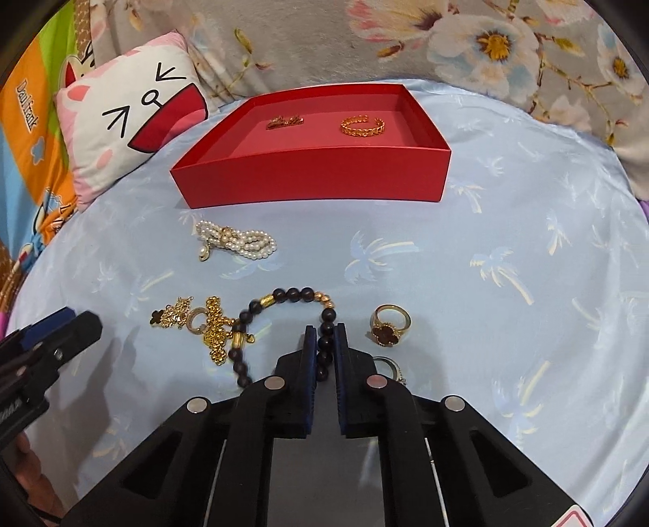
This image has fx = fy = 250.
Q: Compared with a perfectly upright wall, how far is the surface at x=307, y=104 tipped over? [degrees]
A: 3°.
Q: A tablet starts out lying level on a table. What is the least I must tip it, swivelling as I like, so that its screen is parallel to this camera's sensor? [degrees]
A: 40°.
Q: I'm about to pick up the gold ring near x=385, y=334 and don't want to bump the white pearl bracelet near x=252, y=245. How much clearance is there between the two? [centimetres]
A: 8.2 cm.
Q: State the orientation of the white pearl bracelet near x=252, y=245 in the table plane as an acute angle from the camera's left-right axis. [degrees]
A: 8°.
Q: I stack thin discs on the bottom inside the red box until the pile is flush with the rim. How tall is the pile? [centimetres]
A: 4.5 cm.
